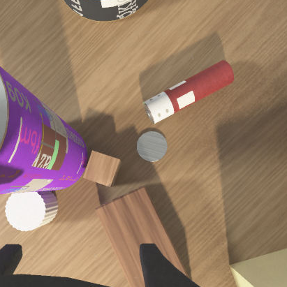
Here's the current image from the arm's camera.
**Question:** Report fingertip-to-coin at 151,146 range. Use cm. No need to be exact.
**Answer:** 13

**Question:** how should u move the fingers to reach the battery at 189,91 (side, height, depth)
Use cm. No need to be exact. Use signs: + is right and down and forward.
**Answer:** (7, -6, 11)

**Question:** State whether the block at 133,230 appears left or right of the gripper.
**Answer:** right

**Question:** how far is the block at 133,230 in front of gripper along the direction its pointing
Use cm. No need to be exact.
**Answer:** 8

